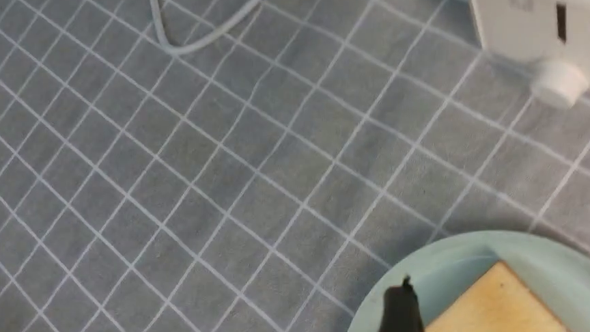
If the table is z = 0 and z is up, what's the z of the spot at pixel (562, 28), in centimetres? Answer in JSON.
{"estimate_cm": 9.4}
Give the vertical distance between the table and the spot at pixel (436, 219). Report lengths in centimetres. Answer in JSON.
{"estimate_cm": 0.0}
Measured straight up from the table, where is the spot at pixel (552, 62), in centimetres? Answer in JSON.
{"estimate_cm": 5.9}
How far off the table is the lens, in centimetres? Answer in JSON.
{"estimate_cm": 39.8}
